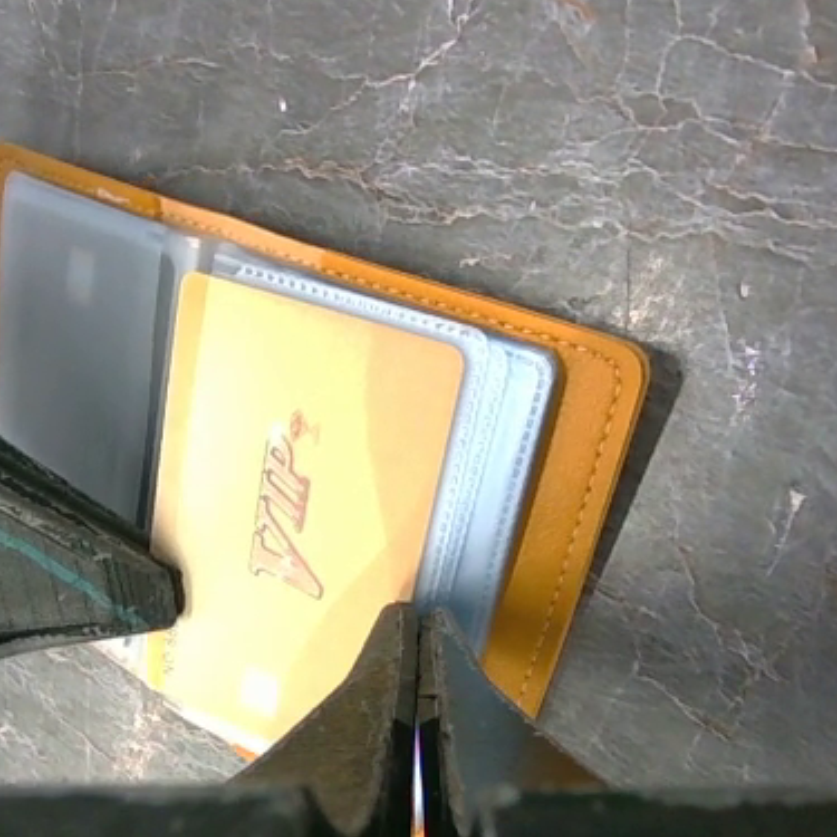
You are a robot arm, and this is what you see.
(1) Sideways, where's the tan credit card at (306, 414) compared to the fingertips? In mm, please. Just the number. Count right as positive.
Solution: -19
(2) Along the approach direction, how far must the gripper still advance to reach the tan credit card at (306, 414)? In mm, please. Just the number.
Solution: 29
